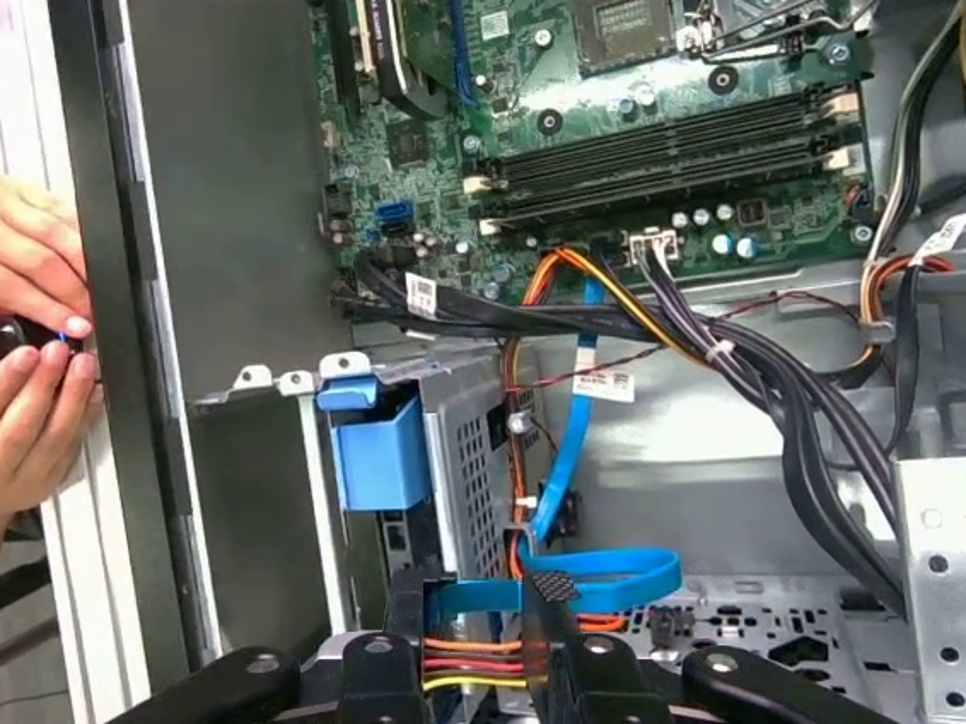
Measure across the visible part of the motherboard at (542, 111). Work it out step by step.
Real size ≈ 24.7 cm
Endpoints: (321, 111), (861, 111)
Apparent size = 861 - 321 = 540 px
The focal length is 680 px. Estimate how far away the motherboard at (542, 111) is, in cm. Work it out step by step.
Distance from the camera = focal length * real size / apparent size = 680 * 24.7 / 540 = 31.1 cm
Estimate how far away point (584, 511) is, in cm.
33.9
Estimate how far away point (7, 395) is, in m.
0.41
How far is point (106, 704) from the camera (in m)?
0.48
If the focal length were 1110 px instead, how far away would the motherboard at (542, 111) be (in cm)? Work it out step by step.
Distance from the camera = focal length * real size / apparent size = 1110 * 24.7 / 540 = 50.8 cm
